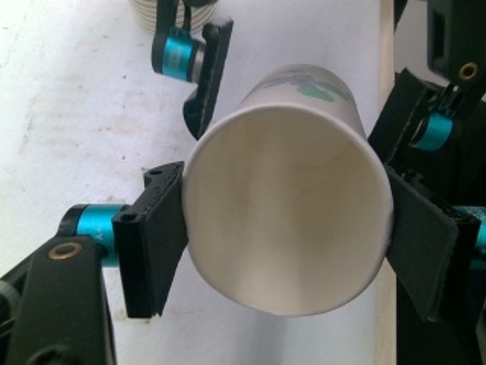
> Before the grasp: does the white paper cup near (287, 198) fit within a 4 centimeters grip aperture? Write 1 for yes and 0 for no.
0
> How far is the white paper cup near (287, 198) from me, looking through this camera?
14.6 centimeters
